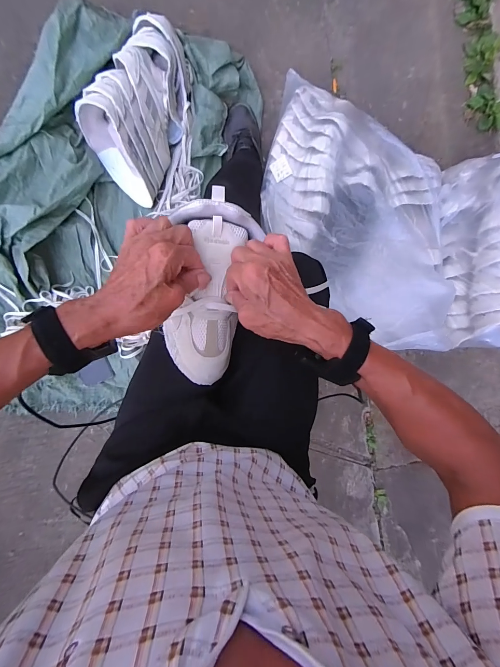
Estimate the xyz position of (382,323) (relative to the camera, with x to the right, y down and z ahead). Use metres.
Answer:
(0.285, -0.021, 0.636)

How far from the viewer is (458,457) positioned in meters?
0.276

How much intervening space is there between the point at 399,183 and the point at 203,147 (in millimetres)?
467

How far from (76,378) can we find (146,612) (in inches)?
26.69

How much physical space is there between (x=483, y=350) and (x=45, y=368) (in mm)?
1137

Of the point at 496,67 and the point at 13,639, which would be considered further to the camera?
the point at 496,67

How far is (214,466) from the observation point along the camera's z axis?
1.130 feet

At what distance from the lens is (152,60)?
650 mm

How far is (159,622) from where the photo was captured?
16.6cm

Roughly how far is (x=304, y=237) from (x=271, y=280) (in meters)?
0.392

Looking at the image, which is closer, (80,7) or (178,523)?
(178,523)

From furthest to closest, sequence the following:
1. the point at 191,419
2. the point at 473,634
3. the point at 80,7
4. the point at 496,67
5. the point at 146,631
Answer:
the point at 496,67, the point at 80,7, the point at 191,419, the point at 473,634, the point at 146,631

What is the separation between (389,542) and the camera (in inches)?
35.65

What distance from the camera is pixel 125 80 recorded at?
0.622 metres

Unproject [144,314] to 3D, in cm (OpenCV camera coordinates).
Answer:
(-9.8, -1.8, 27.7)

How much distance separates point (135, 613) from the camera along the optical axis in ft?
0.562

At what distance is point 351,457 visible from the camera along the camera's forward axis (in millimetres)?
893

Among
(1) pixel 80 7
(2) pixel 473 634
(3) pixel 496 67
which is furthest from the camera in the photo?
(3) pixel 496 67

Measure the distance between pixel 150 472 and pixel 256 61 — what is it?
3.341 feet

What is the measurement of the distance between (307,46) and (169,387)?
97.1 centimetres

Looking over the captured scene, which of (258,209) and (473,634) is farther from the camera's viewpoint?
(258,209)

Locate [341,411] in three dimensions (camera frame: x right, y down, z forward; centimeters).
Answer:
(27.1, 22.9, 87.4)

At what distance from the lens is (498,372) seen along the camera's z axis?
93.6 cm
